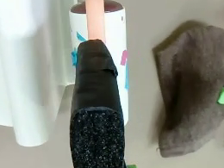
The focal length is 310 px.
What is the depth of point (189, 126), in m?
0.393
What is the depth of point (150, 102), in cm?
39.8
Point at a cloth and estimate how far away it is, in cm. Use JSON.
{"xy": [193, 88], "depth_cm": 37.8}
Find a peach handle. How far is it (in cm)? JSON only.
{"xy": [95, 2], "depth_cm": 16.0}
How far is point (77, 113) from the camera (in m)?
0.107
